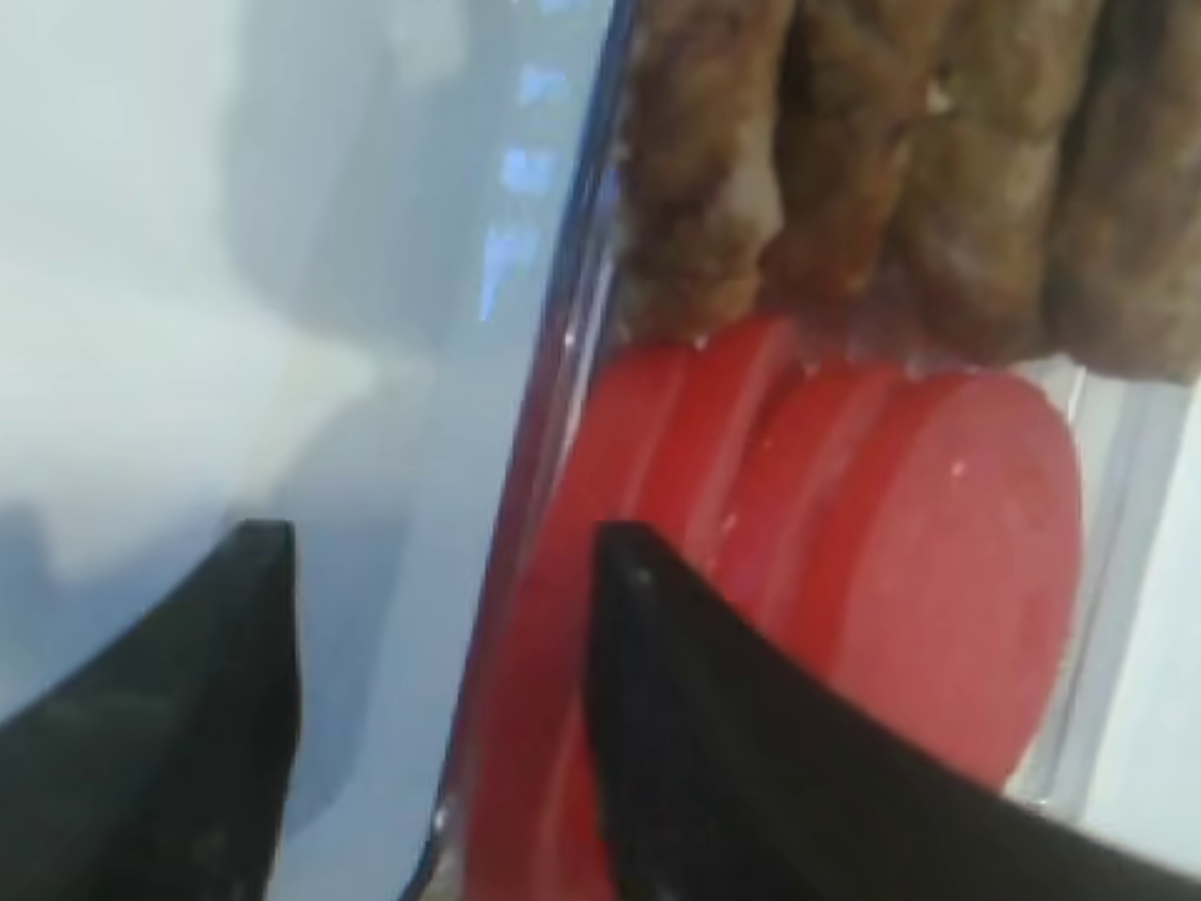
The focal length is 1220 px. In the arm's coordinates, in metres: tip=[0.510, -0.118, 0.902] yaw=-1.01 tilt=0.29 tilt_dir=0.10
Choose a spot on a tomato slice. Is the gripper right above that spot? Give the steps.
Tomato slice: pixel (521, 862)
Spot straight below the gripper: (387, 468)
Offset right in the image: about 0.010 m
Offset up in the image: about -0.032 m
Image right, in the arm's axes = (cos(yaw), sin(yaw)) = (cos(-1.01), sin(-1.01)) = (0.532, -0.847)
Image up, in the arm's axes = (-sin(yaw), cos(yaw)) = (0.847, 0.532)
Move = offset right * image right + offset up * image up = 0.010 * (0.532, -0.847) + (-0.032) * (0.847, 0.532) = (-0.022, -0.025) m
New position = tip + move = (0.510, -0.118) + (-0.022, -0.025) = (0.488, -0.143) m
Length of the move = sqrt((-0.022)^2 + (-0.025)^2) = 0.033 m
Lined up (within 0.02 m)? 0.033 >= 0.02, so no
